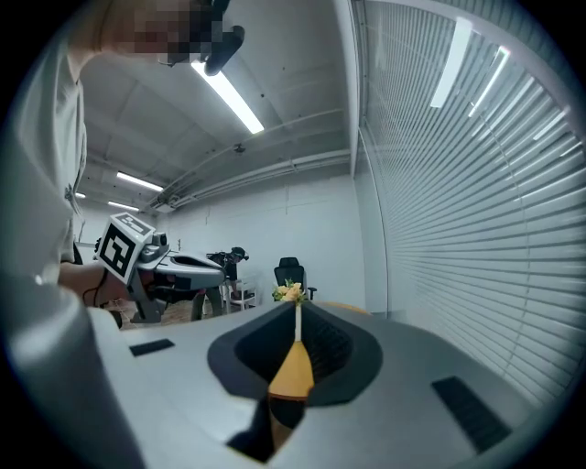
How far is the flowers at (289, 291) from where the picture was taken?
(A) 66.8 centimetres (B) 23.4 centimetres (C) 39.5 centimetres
(A)
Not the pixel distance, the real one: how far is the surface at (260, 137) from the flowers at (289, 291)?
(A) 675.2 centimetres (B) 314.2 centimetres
(B)
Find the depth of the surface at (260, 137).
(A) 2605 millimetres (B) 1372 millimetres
(A)
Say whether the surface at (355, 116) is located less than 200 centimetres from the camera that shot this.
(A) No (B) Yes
(B)
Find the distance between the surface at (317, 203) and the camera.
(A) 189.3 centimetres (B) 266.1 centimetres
(B)
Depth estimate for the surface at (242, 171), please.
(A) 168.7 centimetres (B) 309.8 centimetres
(B)
